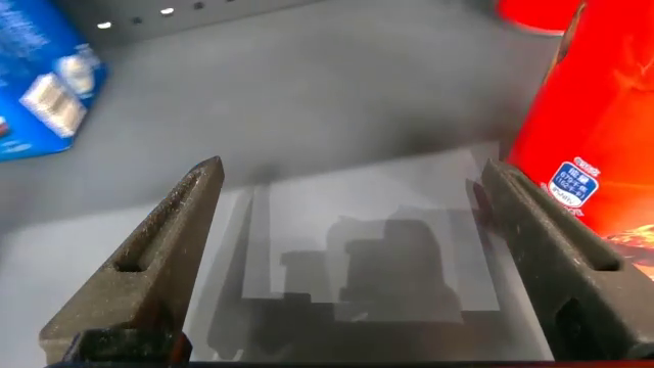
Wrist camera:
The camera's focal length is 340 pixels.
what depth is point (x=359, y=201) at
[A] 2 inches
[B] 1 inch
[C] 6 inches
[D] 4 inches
C

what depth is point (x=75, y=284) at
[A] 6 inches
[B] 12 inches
A

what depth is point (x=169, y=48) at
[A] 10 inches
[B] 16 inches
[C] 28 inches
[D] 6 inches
A

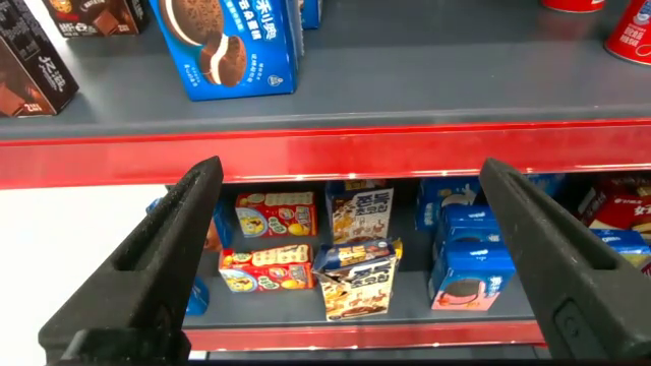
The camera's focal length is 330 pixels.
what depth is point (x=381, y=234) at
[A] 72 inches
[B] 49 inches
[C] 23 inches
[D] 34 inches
C

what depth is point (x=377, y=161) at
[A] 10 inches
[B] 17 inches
A

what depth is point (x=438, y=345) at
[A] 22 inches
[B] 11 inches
A

